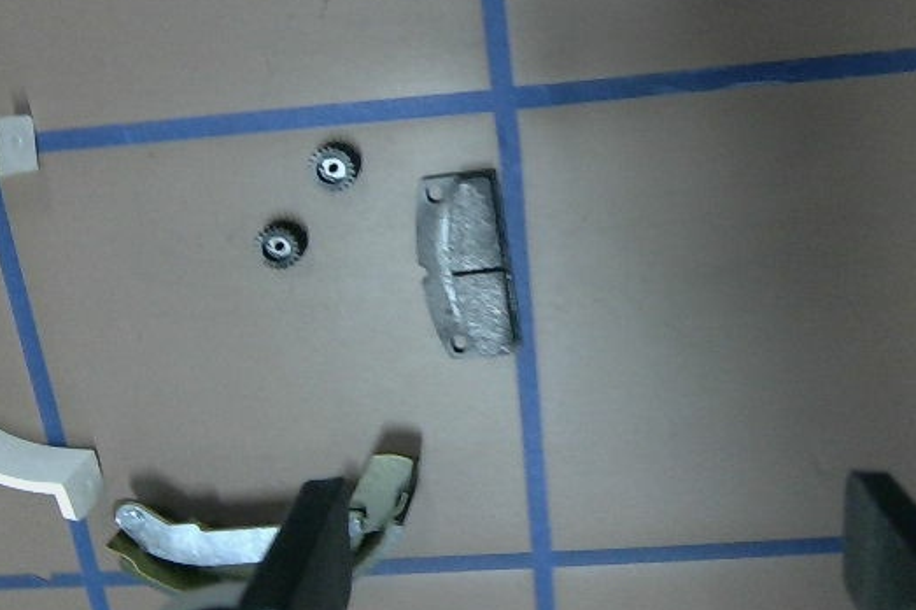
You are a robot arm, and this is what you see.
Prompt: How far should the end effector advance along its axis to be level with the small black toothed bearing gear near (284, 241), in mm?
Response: 211 mm

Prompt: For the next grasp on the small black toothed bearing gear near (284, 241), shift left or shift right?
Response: left

